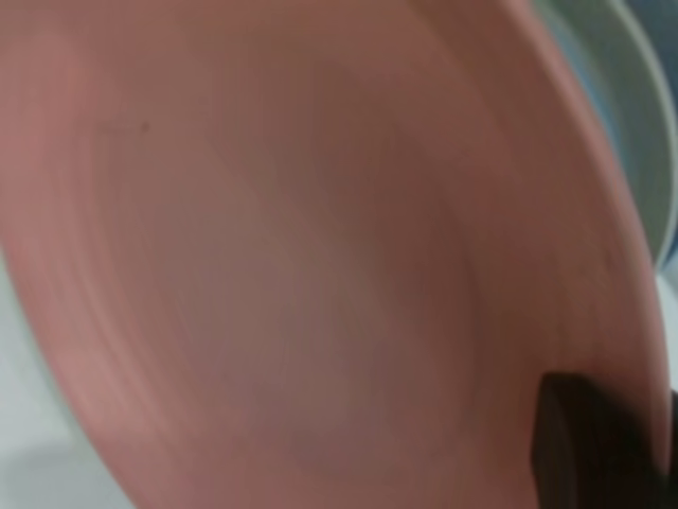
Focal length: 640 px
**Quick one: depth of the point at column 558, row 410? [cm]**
10.7 centimeters.

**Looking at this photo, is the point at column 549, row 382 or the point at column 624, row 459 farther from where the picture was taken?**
The point at column 549, row 382.

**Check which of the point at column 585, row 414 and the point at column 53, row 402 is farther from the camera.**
The point at column 53, row 402.

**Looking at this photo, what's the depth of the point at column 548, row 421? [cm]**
10.8 centimeters.

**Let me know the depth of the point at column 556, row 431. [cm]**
10.3 centimeters.

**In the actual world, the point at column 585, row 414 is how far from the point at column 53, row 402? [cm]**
23.8 centimeters.

